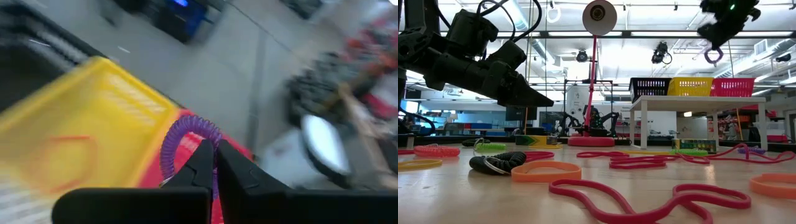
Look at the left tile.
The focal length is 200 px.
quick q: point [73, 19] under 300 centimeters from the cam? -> Yep.
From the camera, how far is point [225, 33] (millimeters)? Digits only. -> 3192
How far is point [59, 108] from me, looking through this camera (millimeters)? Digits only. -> 206
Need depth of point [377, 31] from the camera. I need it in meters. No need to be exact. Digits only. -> 2.20
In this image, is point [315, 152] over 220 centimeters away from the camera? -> Nope.
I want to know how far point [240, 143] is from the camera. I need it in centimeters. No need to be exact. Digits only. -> 186
